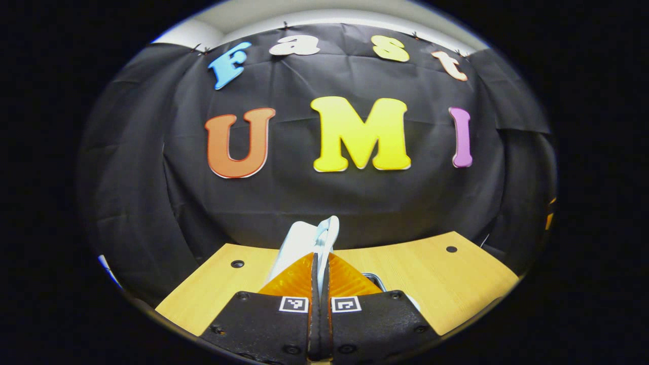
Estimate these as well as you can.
The surface at x=261, y=181: more than 110 cm from the lens or not? Answer in JSON. Answer: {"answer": false}
the camera and the surface at x=391, y=168 more than 30 cm apart? Answer in JSON. Answer: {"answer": true}
How far away from the viewer does the surface at x=186, y=176 sit in centimetres? Answer in JSON. Answer: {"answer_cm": 52.1}
i need the depth for the surface at x=312, y=155
Answer in centimetres. Answer in JSON. Answer: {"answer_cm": 53.5}
how far away is the surface at x=264, y=230 from the surface at x=224, y=93
Answer in centimetres. Answer in JSON. Answer: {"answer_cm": 70.7}
Could you estimate how far the surface at x=224, y=93 is from the camera in centimetres? Answer in JSON. Answer: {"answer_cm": 51.7}
Estimate depth: the surface at x=379, y=115. Answer in centimetres. Answer in JSON. Answer: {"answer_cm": 50.2}
